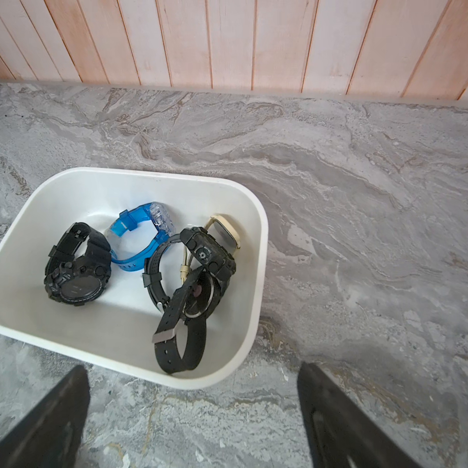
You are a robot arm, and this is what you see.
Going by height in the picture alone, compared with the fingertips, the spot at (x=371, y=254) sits higher.
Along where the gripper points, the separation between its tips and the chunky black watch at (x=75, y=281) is 0.14 meters.
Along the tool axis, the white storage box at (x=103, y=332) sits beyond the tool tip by 0.13 meters.
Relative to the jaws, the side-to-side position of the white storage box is 0.09 meters to the left.
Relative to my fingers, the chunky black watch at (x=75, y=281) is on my left.
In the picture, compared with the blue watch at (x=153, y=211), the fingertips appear lower.
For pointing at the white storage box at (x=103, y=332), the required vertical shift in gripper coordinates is down.
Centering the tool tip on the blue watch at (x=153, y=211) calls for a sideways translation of 0.05 meters to the left.
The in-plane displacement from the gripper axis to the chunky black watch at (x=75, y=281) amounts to 0.11 meters to the left and 0.06 meters down.
